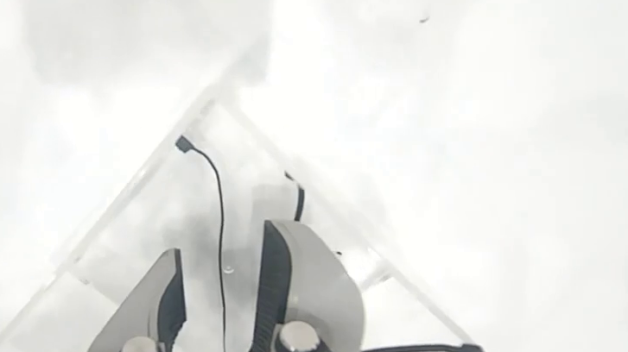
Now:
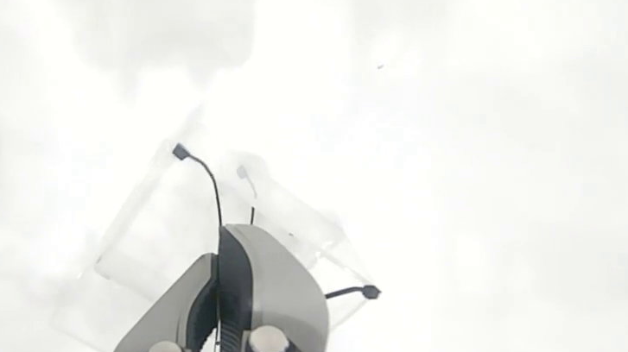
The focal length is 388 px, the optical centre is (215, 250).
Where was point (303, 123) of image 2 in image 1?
[330, 97]
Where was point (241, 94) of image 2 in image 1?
[246, 58]
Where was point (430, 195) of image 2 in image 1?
[500, 191]
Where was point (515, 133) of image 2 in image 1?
[622, 103]
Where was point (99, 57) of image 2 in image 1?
[49, 9]
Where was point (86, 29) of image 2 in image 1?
out of view
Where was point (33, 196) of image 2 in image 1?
out of view
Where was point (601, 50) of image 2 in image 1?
out of view
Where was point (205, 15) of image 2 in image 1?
out of view
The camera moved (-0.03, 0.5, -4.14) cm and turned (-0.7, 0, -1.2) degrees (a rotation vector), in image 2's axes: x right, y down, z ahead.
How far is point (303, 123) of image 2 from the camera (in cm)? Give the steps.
In image 1: (330, 97)
Lens distortion: small
With the camera's turn undone = (330, 97) rotated by (0.7, 0, 1.2) degrees = (334, 94)
Parallax in x = 334 − 303 = 31 px
Pixels from centre = 334 − 215 = 119 px
Depth = (focal length × move right − pixels from centre × move ahead) ÷ parallax = (388 × (-0.03) − 119 × (-4.14)) ÷ 31 = (-11.64 − (-492.66)) ÷ 31 = 481.02 ÷ 31 = 15.5 cm
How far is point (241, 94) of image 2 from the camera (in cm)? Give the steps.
In image 1: (246, 58)
Lens distortion: small
With the camera's turn undone = (246, 58) rotated by (0.7, 0, 1.2) degrees = (250, 53)
Parallax in y = 53 − 94 = -41 px
Pixels from centre = 53 − 250 = -197 px
Depth = (focal length × move down − pixels from centre × move ahead) ÷ parallax = (388 × 0.5 − (-197) × (-4.14)) ÷ (-41) = (194 − 815.58) ÷ (-41) = -621.58 ÷ (-41) = 15.2 cm
